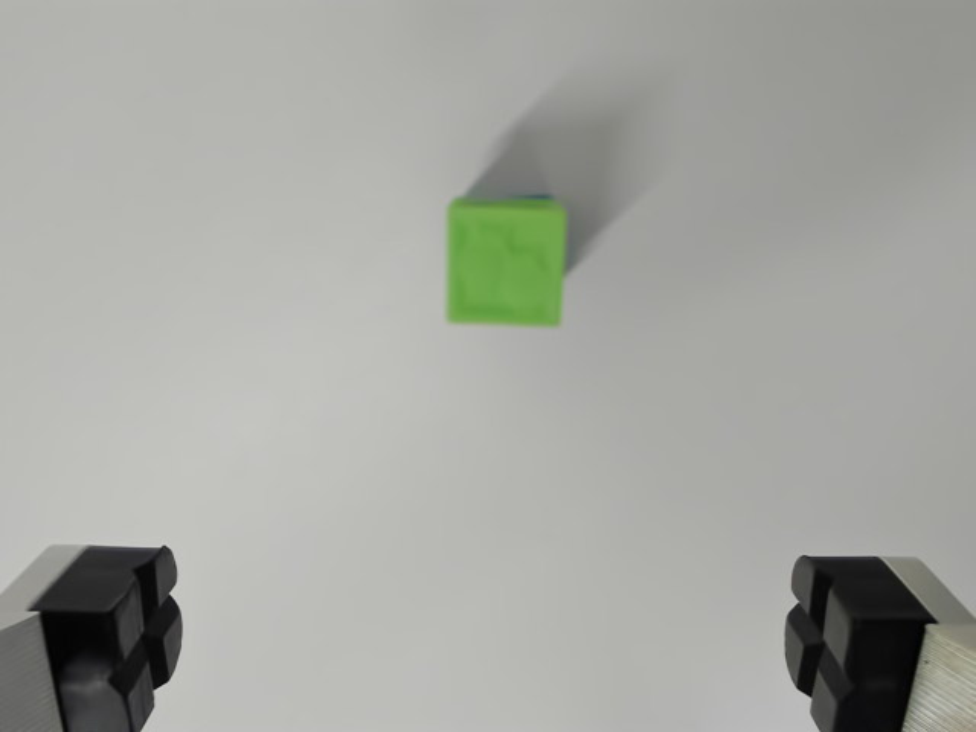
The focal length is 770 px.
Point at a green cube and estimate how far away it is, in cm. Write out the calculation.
Position in the image: (507, 244)
Edges: (507, 200), (507, 322)
Apparent span = 322 - 200 = 122 px
Actual span ≈ 5.7 cm
Depth = focal length · actual span / apparent span = 770 · 5.7 / 122 = 36.0 cm
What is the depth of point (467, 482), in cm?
50.1
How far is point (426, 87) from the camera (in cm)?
43.1
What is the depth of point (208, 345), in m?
0.476
